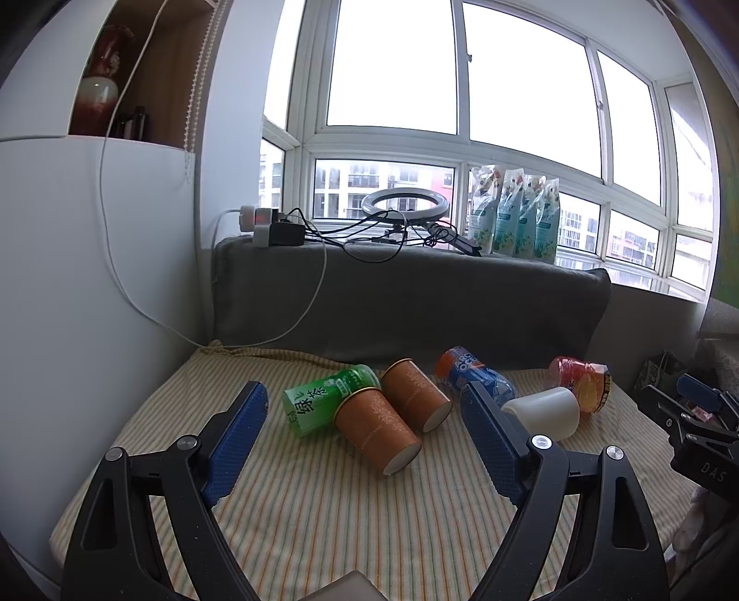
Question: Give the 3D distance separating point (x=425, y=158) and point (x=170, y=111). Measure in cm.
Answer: 101.6 cm

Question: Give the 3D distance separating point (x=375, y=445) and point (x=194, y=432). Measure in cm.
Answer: 23.1 cm

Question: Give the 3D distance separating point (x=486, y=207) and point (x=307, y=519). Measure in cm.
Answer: 69.1 cm

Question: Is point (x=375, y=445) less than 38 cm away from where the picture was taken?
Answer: Yes

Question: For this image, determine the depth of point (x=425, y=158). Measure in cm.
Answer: 110.5 cm

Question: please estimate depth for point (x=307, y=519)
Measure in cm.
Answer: 20.8 cm

